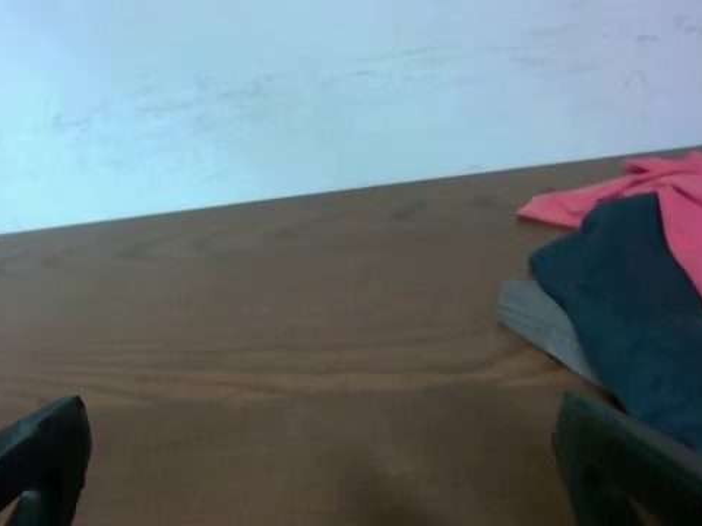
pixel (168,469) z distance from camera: 11.3 inches
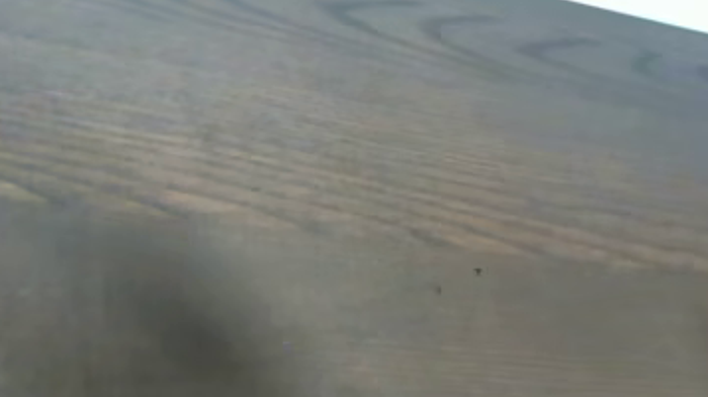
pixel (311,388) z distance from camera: 14.3 inches
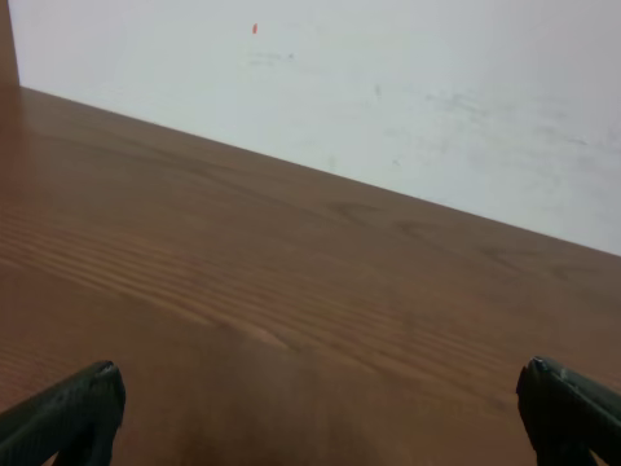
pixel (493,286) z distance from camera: 18.0 inches
